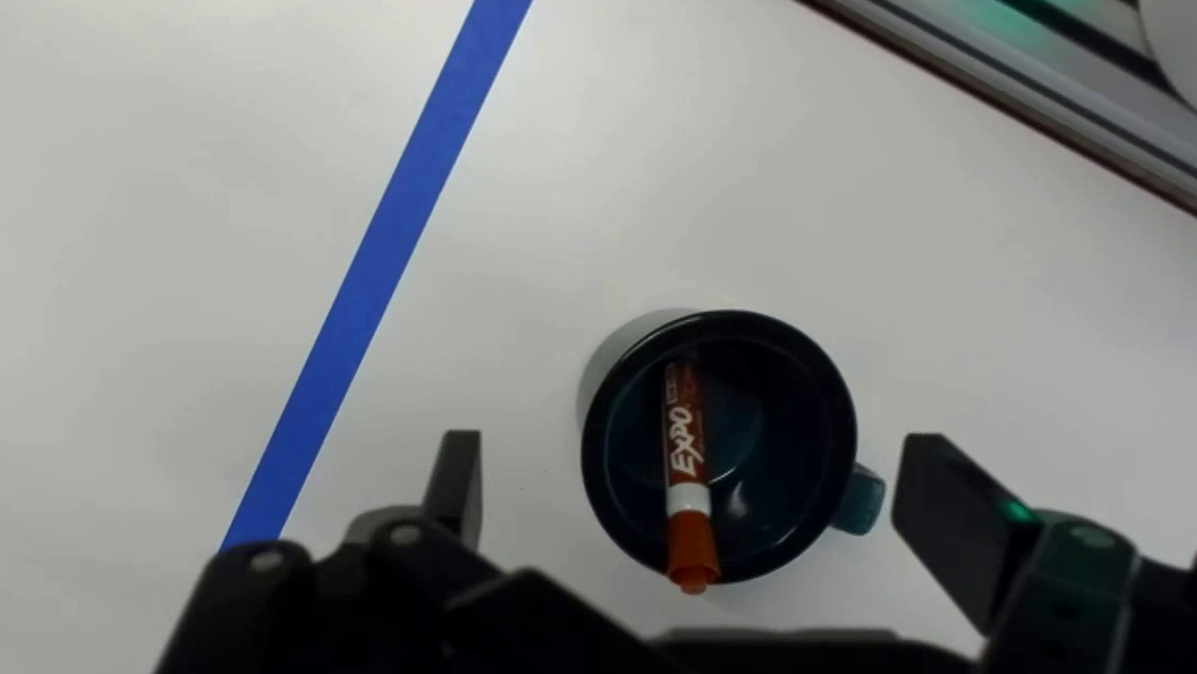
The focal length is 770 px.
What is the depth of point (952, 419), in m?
0.380
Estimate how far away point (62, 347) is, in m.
0.370
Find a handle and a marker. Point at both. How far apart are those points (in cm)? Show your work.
Handle: pixel (857, 500), depth: about 31.0 cm
Marker: pixel (687, 445), depth: about 30.8 cm
Difference across the image: about 7.2 cm
Depth difference = 31.0 - 30.8 = 0.2 cm
Straight-line distance = sqrt(difference across the image^2 + depth difference^2) = sqrt(7.2^2 + 0.2^2) = 7.2 cm
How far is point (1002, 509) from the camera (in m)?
0.126
